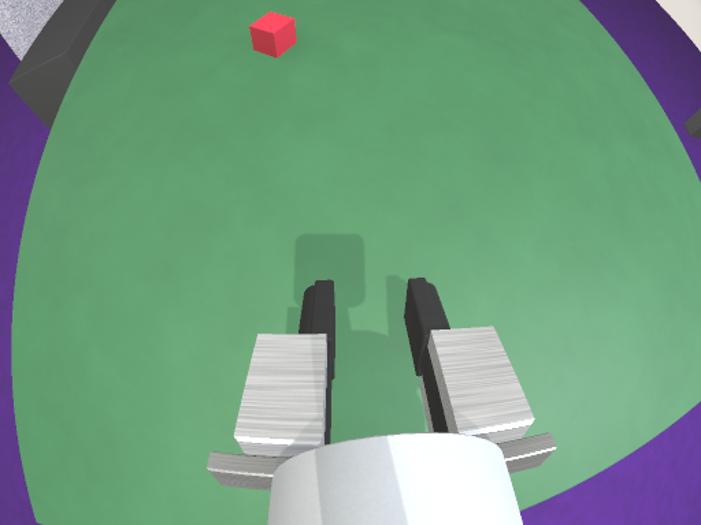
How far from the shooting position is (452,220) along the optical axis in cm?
21.4

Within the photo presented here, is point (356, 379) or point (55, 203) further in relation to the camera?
point (55, 203)

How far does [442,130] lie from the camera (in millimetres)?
236

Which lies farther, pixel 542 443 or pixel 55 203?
pixel 55 203

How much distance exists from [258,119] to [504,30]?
29.2cm

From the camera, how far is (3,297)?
0.745m

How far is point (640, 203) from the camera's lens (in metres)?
0.234

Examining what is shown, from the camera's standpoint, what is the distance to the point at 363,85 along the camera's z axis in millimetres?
246

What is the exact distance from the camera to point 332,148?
22.5 cm

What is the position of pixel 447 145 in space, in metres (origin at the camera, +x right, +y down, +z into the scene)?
(0.070, -0.085, 0.232)

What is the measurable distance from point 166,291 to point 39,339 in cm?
12.2

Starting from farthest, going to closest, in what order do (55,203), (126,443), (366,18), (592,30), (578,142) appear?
1. (592,30)
2. (366,18)
3. (578,142)
4. (55,203)
5. (126,443)

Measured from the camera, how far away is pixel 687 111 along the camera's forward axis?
4.224 feet

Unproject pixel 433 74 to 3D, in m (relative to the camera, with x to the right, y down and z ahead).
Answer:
(0.071, -0.161, 0.256)

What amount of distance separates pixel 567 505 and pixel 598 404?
90.2cm

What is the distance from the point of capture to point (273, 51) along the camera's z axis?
246 millimetres

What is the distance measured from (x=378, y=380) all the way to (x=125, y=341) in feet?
0.519

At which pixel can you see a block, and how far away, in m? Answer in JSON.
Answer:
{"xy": [273, 34], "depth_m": 0.228}
